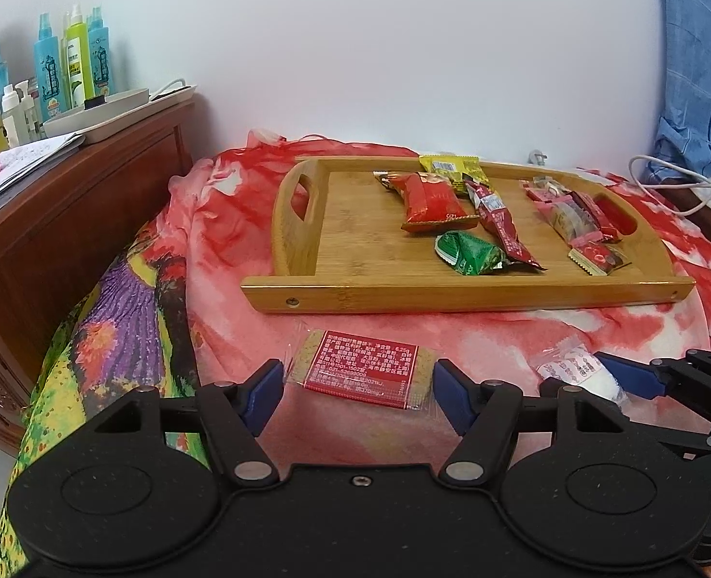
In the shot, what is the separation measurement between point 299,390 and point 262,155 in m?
0.429

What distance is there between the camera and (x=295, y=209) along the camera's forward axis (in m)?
0.310

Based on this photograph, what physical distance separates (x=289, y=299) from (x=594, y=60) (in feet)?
2.367

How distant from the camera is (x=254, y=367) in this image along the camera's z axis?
204 mm

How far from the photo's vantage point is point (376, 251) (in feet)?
0.912

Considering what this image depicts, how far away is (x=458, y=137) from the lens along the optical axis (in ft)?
1.984

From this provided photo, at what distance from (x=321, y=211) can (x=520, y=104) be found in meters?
0.490

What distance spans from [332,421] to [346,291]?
0.078m

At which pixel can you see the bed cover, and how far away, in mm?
[460, 342], 213 mm

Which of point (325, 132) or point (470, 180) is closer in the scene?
point (470, 180)

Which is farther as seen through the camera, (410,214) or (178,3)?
(178,3)

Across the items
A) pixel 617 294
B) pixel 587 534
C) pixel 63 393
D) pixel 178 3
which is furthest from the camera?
pixel 178 3

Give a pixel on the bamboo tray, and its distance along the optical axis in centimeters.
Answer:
(363, 245), 28.3 centimeters

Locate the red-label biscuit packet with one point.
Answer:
(363, 373)

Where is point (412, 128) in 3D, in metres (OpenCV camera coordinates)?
(0.102, -0.288, 0.599)

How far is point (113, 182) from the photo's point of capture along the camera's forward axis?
331mm

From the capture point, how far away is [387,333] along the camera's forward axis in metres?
0.220

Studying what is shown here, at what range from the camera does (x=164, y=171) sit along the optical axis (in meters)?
0.456

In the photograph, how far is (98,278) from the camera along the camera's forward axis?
0.318 metres

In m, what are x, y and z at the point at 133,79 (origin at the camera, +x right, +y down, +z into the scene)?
(-0.432, -0.399, 0.511)
